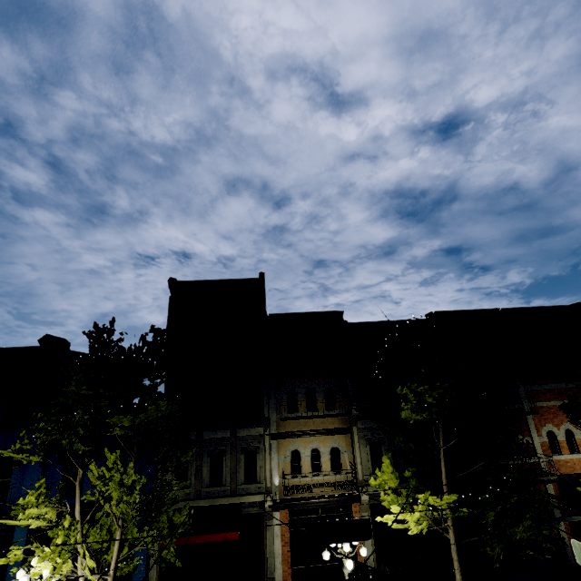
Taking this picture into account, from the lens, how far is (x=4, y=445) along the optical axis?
13492mm

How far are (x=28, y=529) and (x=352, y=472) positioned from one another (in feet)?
46.1

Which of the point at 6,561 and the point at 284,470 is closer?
the point at 6,561

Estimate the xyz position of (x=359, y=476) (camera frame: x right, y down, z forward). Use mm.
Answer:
(3239, 8772, 13727)

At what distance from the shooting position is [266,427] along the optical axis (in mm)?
14305

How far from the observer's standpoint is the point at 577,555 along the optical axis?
6.13 meters

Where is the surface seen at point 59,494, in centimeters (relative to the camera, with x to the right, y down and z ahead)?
(-708, 625, 891)

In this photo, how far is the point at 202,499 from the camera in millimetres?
13133

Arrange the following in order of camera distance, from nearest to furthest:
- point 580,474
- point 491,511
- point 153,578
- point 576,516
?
point 491,511
point 576,516
point 153,578
point 580,474

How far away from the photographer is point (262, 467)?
13.9 metres

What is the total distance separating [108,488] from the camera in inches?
378

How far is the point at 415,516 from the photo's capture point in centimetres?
918

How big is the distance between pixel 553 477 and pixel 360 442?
8535mm

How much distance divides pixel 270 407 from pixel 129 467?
6620 millimetres

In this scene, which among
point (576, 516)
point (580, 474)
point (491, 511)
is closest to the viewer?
point (491, 511)

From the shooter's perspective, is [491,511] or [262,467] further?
[262,467]

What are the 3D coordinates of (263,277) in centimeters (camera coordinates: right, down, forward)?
(-148, -73, 1609)

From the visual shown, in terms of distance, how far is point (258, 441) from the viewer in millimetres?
14258

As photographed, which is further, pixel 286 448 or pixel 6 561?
pixel 286 448

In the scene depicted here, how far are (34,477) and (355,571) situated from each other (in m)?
15.1

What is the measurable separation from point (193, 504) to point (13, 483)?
8181mm

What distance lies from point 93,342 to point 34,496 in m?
4.76

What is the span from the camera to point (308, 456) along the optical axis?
1419cm
